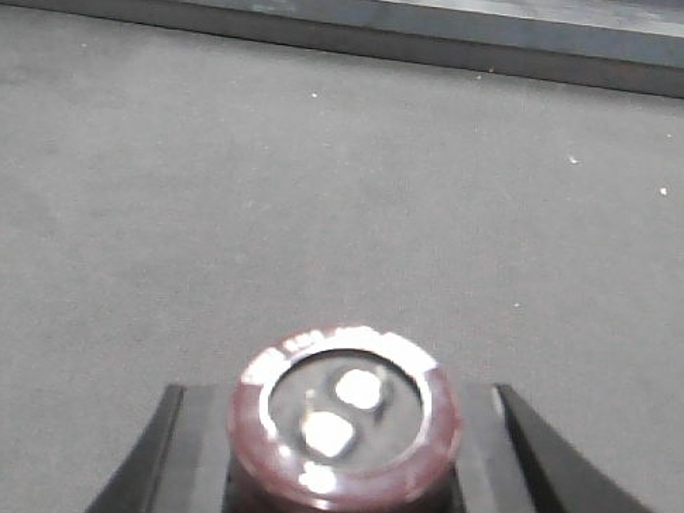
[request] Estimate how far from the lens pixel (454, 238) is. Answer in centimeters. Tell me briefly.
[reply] The camera is separated from pixel (454, 238) by 65.5 centimeters.
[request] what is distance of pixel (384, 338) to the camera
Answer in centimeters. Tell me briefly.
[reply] Pixel (384, 338) appears at a camera distance of 10.7 centimeters.
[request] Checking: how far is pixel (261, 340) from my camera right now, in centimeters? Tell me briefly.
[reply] Pixel (261, 340) has a depth from the camera of 54.5 centimeters.
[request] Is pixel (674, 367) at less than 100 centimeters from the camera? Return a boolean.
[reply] True
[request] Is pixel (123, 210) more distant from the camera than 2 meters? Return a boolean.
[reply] False
